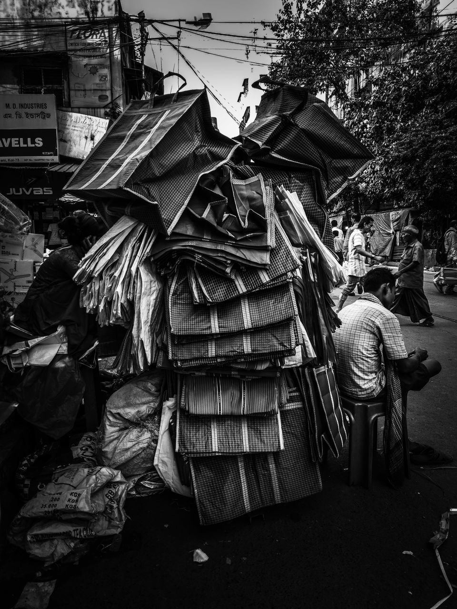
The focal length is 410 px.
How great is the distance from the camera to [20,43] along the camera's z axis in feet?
36.2

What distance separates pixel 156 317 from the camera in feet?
7.56

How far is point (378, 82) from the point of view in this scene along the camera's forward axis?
567 inches

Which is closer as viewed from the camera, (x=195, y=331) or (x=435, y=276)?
(x=195, y=331)

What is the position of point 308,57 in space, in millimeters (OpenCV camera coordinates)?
(2989, -9252, 15289)

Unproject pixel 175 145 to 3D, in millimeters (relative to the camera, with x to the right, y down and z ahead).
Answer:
(-295, -891, 2289)

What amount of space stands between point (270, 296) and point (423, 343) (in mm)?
4732

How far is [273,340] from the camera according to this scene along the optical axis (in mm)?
2203

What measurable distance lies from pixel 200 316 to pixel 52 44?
40.7 ft

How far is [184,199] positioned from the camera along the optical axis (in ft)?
7.20

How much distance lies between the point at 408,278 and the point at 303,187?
4926 millimetres

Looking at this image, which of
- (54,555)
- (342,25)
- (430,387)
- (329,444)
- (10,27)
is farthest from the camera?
(342,25)

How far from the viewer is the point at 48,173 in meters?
10.7

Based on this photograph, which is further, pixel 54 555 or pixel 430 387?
pixel 430 387

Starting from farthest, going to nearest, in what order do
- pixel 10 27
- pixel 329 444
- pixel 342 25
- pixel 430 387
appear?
pixel 342 25, pixel 10 27, pixel 430 387, pixel 329 444

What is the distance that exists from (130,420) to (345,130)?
7.51ft

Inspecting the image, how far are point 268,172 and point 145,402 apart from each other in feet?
5.51

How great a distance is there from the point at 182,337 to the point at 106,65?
12101 mm

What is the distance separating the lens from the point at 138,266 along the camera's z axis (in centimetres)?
224

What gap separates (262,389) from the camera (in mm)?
2355

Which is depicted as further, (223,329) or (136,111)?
(136,111)

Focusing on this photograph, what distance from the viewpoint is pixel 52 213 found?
1175 cm

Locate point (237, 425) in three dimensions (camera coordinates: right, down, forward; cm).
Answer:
(5, 70, 236)
